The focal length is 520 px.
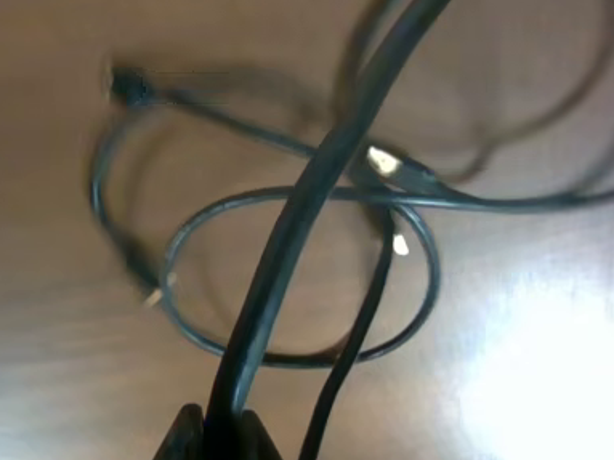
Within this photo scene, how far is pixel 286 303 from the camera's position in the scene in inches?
11.64

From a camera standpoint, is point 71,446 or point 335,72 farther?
point 71,446

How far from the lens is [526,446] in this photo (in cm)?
33.3

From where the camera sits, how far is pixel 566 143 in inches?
11.57

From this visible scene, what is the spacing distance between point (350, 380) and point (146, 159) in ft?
0.565

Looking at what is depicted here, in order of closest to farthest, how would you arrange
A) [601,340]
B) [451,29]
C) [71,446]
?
[451,29]
[71,446]
[601,340]

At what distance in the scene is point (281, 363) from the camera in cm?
30.3

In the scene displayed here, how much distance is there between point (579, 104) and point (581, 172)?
0.035 metres

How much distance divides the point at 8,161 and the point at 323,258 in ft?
0.587

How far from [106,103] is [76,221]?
66 mm

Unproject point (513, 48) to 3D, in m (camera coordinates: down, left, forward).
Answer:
(-0.090, -0.101, 0.280)

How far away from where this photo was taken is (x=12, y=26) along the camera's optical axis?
0.246 metres

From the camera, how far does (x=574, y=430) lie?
0.334 meters

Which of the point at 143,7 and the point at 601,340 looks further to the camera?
the point at 601,340

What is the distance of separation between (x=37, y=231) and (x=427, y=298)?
221 millimetres

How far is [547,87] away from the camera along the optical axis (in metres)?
0.286

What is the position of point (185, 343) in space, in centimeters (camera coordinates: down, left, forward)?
(6.6, 7.1, 29.3)

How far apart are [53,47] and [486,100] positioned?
0.222 meters

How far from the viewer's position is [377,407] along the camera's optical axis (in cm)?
31.6

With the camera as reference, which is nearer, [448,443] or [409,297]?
[409,297]

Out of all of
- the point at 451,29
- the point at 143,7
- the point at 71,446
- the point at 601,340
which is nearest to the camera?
the point at 143,7

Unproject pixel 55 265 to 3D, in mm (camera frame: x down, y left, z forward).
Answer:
(20, 141, 274)

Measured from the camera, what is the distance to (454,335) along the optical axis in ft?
1.021
